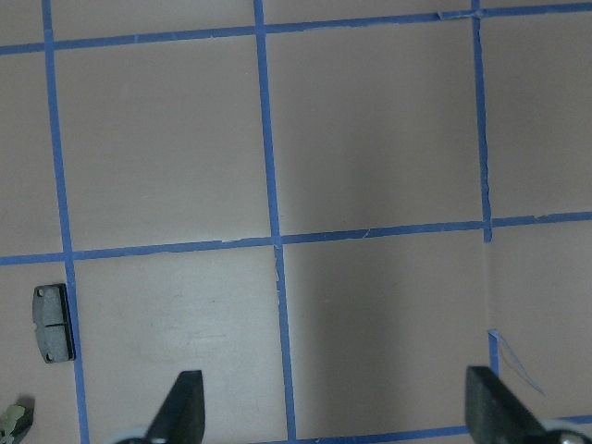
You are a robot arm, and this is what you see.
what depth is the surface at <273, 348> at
49.3 cm.
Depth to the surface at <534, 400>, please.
49.8 cm.
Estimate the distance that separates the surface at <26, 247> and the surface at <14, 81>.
18.7 cm.
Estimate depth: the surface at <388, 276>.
49.1 cm.
